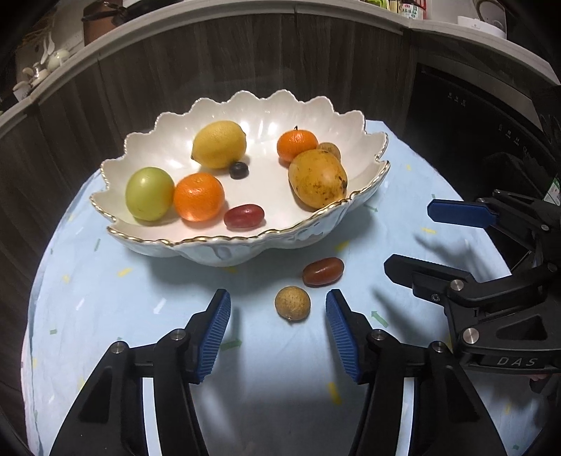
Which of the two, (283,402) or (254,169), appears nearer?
(283,402)

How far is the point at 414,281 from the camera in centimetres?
9.2

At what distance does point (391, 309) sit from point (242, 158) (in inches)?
8.93

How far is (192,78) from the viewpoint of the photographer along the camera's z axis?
44.8cm

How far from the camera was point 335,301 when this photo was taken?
102 millimetres

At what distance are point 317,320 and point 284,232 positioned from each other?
2.66 inches

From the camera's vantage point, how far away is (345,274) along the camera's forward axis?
155 millimetres

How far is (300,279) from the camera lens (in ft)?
0.505

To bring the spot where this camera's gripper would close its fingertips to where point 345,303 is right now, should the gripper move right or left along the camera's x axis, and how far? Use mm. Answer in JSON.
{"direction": "right", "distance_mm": 33}

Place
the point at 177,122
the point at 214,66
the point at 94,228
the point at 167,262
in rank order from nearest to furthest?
the point at 167,262
the point at 94,228
the point at 177,122
the point at 214,66

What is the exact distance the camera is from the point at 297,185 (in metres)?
0.181

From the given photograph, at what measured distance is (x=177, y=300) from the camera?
14.4 centimetres

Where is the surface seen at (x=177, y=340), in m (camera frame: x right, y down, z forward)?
(-0.039, 0.040, 0.071)

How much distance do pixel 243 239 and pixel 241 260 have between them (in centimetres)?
3.4

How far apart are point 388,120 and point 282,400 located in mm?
838

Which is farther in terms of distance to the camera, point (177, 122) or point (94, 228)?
point (177, 122)

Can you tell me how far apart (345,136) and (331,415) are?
25.5 centimetres

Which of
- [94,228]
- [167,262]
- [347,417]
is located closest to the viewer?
[347,417]

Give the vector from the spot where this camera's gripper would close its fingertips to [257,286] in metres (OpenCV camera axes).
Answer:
(-0.015, -0.001, 0.021)

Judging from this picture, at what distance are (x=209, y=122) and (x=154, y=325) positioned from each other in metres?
0.264

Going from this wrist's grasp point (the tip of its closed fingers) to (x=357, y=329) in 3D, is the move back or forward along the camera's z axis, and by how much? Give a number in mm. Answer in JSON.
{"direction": "back", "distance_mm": 50}

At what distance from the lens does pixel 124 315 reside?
5.18 inches

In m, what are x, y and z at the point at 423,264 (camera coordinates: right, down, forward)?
(0.074, 0.013, 0.091)

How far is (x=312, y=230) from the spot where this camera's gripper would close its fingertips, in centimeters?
4.7

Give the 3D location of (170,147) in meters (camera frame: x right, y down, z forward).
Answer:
(-0.140, -0.118, 0.238)

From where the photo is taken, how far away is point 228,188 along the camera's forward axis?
0.701 ft
